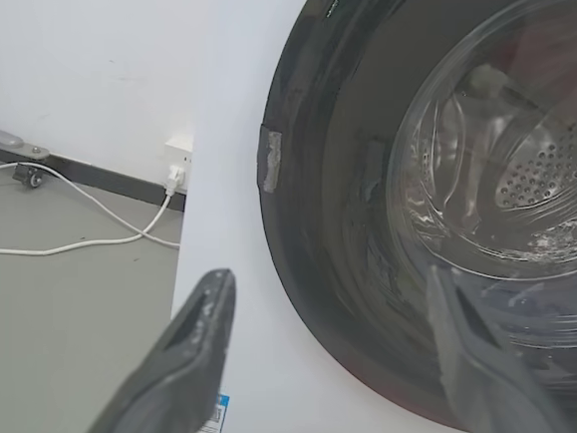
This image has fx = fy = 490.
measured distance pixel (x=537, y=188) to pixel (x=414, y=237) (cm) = 12.3
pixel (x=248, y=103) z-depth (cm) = 39.8
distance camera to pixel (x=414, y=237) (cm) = 44.1
